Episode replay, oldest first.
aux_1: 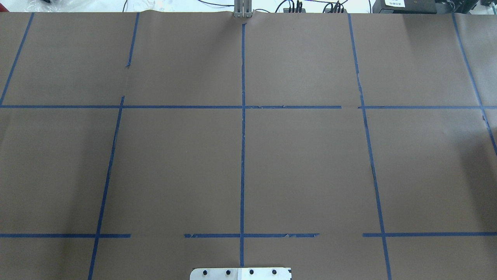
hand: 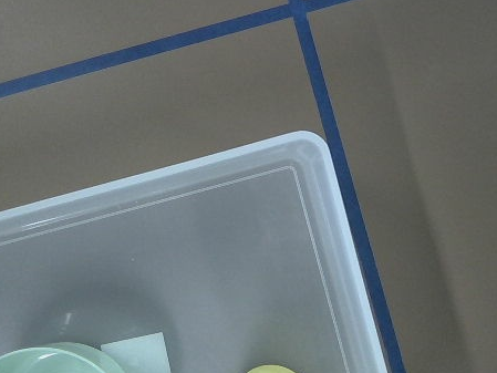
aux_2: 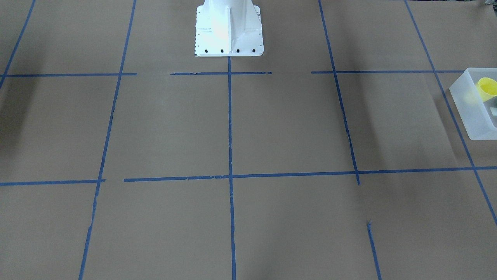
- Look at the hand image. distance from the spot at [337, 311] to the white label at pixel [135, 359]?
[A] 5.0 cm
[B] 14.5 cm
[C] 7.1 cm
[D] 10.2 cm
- B
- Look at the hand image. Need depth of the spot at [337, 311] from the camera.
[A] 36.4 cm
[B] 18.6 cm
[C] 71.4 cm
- A
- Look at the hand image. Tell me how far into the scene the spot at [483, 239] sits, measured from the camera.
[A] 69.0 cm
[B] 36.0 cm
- B
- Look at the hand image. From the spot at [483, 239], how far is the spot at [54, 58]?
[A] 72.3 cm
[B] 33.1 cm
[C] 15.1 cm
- B
